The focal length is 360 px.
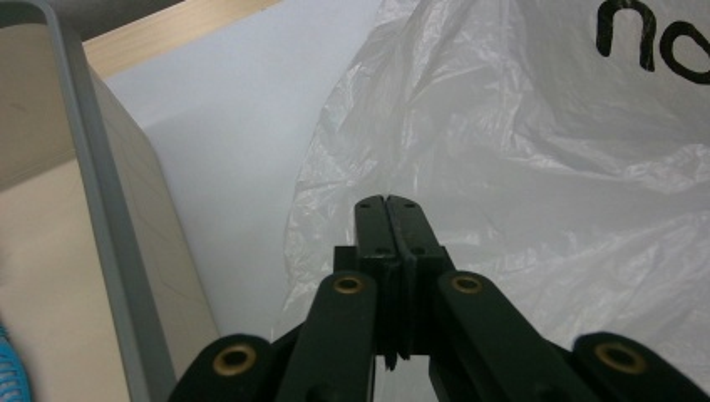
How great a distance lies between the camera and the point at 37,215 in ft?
0.701

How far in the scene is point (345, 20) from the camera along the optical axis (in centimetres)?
27.6

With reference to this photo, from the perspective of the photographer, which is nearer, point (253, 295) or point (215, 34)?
point (253, 295)

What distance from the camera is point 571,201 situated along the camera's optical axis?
182 mm

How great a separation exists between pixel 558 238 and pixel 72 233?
261mm

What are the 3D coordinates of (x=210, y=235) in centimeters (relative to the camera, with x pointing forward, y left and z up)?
(19.9, 7.9, -1.8)

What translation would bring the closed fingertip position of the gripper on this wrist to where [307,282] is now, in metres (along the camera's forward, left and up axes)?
(0.067, 0.033, -0.033)

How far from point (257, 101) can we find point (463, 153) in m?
0.139

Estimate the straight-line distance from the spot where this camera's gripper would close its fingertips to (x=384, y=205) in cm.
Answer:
1.0

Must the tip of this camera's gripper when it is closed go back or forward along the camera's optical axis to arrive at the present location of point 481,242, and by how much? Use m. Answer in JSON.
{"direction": "forward", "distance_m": 0.067}

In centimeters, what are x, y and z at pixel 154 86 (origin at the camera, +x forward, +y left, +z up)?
(26.4, 14.6, 8.4)

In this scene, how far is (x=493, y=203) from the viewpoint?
0.187 metres

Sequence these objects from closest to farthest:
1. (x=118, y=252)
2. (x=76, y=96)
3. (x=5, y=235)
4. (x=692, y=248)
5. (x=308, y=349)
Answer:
(x=308, y=349) < (x=118, y=252) < (x=76, y=96) < (x=692, y=248) < (x=5, y=235)

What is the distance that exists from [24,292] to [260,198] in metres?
0.132

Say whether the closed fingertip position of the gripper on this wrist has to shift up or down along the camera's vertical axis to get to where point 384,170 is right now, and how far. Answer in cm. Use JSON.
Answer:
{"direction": "up", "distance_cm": 2.6}

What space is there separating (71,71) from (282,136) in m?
0.109

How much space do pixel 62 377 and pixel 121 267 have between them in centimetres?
11.9

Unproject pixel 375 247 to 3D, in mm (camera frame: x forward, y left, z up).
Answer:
(85, -5, -11)

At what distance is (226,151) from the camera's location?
227 mm

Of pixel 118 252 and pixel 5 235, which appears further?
pixel 5 235

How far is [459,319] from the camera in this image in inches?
2.47

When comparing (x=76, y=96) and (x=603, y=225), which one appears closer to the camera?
(x=76, y=96)

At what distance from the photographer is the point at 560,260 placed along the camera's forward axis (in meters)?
0.170

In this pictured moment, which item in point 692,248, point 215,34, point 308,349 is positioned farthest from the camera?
point 215,34

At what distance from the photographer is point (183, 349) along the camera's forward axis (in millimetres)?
117

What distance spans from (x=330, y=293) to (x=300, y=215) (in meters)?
0.129

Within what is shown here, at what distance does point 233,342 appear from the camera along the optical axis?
0.061 meters
